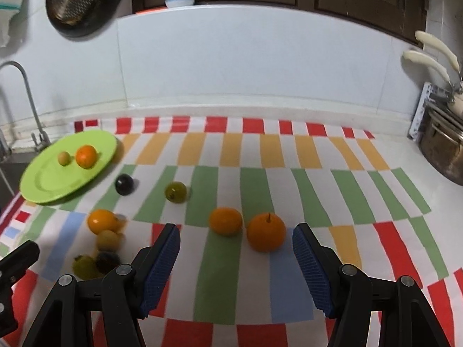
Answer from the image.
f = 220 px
Q: Which side of centre would the dark fruit located at (124, 181) appear on in a copy of this photo wrongly mirrored left-to-right once, right or left?
A: Right
Q: Which way would a fan aimed from the dark fruit located at (124, 181) at the yellow fruit located at (226, 221) push the air, left or right as seen by the camera?
A: Right
